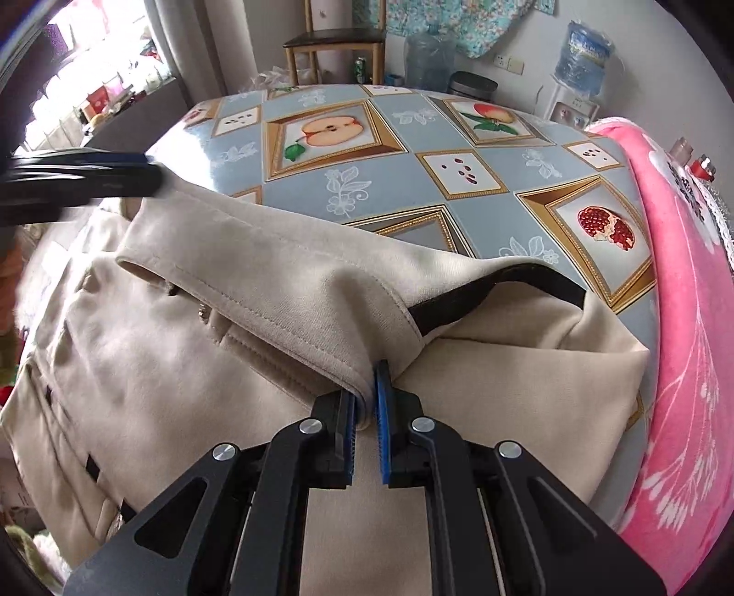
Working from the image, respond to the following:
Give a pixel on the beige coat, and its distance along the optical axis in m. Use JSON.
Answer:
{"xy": [193, 367], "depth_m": 0.138}

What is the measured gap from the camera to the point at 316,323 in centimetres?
10.9

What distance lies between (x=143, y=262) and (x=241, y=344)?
0.066 meters

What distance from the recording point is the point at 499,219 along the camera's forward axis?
0.198m

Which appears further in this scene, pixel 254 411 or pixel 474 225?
pixel 474 225

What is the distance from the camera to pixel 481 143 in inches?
9.80

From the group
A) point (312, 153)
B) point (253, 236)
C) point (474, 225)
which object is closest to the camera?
point (253, 236)

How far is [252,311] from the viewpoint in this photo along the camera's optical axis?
4.29 inches

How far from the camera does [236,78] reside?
107.6 cm

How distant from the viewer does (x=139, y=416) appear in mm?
118

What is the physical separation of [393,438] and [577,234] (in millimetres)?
219

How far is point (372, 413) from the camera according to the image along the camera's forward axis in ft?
0.339

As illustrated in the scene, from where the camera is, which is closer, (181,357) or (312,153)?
(181,357)

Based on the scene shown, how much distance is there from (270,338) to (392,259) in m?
0.071

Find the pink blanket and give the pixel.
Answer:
(678, 321)

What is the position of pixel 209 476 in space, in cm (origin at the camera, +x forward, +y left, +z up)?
(5.4, 3.9, -4.4)

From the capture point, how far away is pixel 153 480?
10.1 cm

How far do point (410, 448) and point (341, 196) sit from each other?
18.9 cm

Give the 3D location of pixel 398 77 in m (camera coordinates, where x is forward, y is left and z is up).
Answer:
(1.260, -0.203, 1.332)
